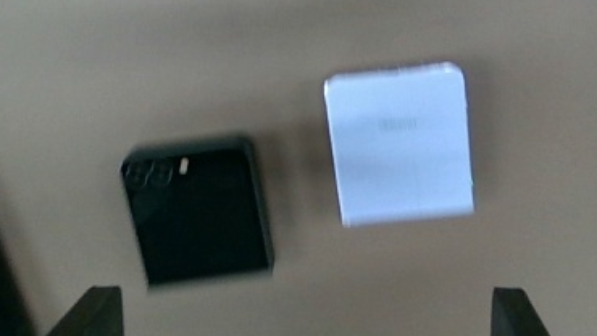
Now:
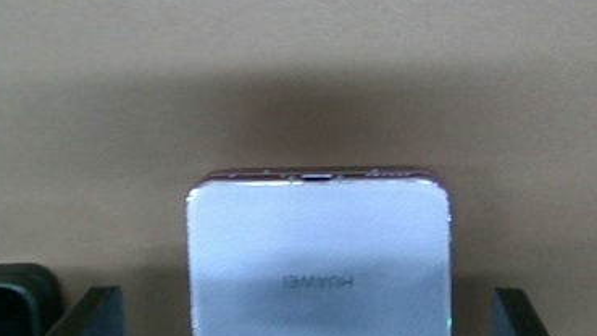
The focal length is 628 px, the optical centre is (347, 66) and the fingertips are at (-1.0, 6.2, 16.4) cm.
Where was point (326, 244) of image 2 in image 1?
[399, 104]
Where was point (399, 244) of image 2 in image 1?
[439, 101]
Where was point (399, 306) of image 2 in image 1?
[441, 133]
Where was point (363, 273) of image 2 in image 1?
[421, 118]
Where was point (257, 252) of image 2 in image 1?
[364, 112]
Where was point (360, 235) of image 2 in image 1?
[418, 98]
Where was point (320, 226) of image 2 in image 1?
[396, 96]
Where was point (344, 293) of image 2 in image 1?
[412, 129]
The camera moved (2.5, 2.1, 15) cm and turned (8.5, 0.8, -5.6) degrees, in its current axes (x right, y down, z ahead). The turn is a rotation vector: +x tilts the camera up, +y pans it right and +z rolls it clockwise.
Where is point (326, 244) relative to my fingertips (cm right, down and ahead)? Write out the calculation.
In image 1: (399, 104)
Lens distortion: small
With the camera's turn undone = (399, 104) rotated by (-8.5, -0.8, 5.6) degrees = (383, 203)
Shift in x = 383 - 326 = 57 px
Pixels from centre = 383 - 347 = 36 px
Depth = (focal length * move right - pixels from centre * move ahead) / shift = (628 * 2.5 - 36 * 15) / 57 = (1570 - 540) / 57 = 1030 / 57 = 18.1 cm
Right of the camera = (x - centre x) * depth / focal length = (326 - 347) * 18.1 / 628 = -0.6 cm
Down from the camera = (y - centre y) * depth / focal length = (244 - 66) * 18.1 / 628 = 5.1 cm
From the fingertips = (right, down, depth) - fingertips = (-0.6, 5.1, 18.1) - (-1.0, 6.2, 16.4) = (0.4, -1.1, 1.7) cm
Between the fingers? no
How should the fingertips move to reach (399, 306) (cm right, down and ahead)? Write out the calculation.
In image 1: (441, 133)
Lens distortion: small
With the camera's turn undone = (441, 133) rotated by (-8.5, -0.8, 5.6) degrees = (423, 238)
Shift in y = 238 - 306 = -68 px
Pixels from centre = 238 - 66 = 172 px
Depth = (focal length * move down - pixels from centre * move ahead) / shift = (628 * 2.1 - 172 * 15) / (-68) = (1318.8 - 2580) / (-68) = -1261.2 / (-68) = 18.5 cm
Right of the camera = (x - centre x) * depth / focal length = (399 - 347) * 18.5 / 628 = 1.5 cm
Down from the camera = (y - centre y) * depth / focal length = (306 - 66) * 18.5 / 628 = 7.1 cm
From the fingertips = (right, down, depth) - fingertips = (1.5, 7.1, 18.5) - (-1.0, 6.2, 16.4) = (2.5, 0.9, 2.1) cm
Between the fingers? no
